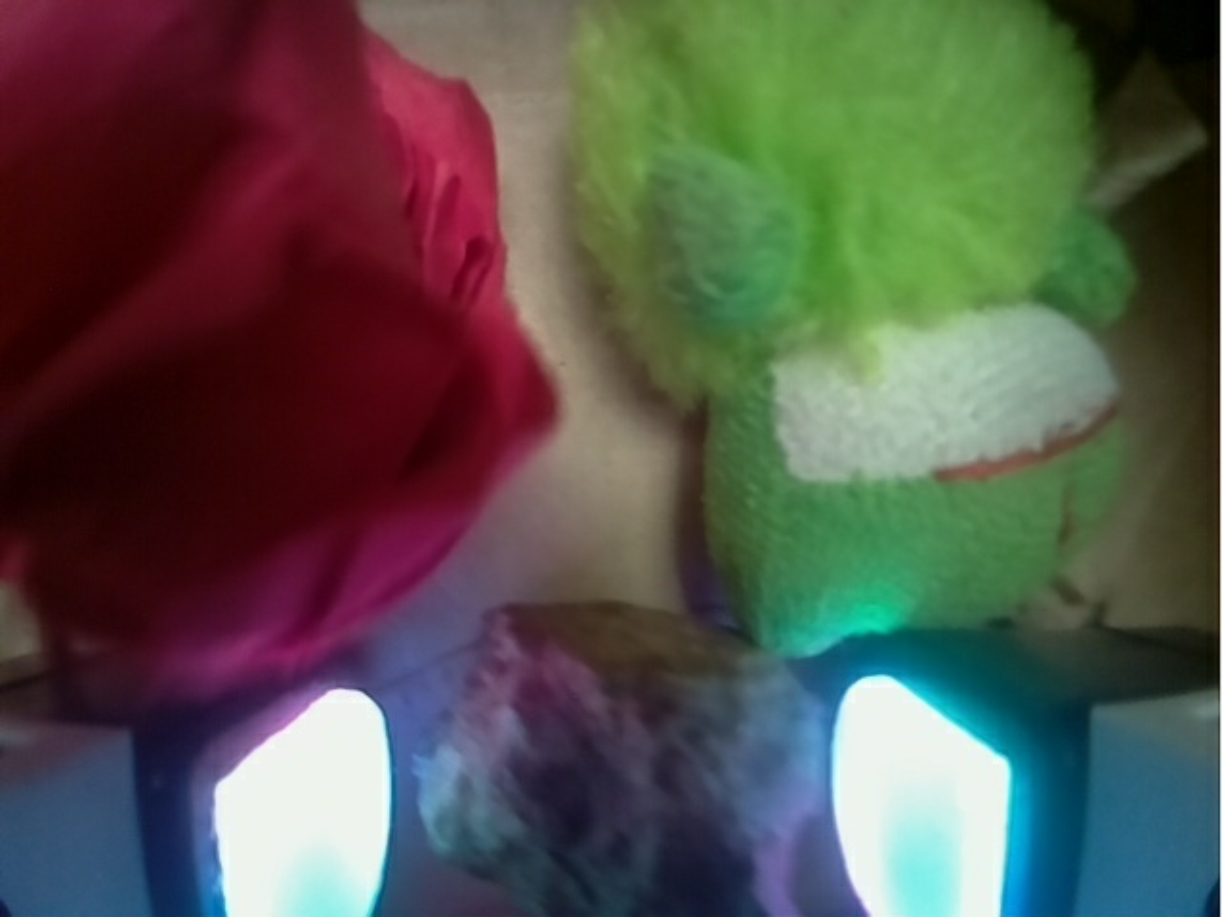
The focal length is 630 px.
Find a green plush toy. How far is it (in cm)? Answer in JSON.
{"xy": [846, 247], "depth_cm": 5.2}
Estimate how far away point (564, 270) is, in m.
0.071
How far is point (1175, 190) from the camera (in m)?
0.079
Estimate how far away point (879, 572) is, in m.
0.056
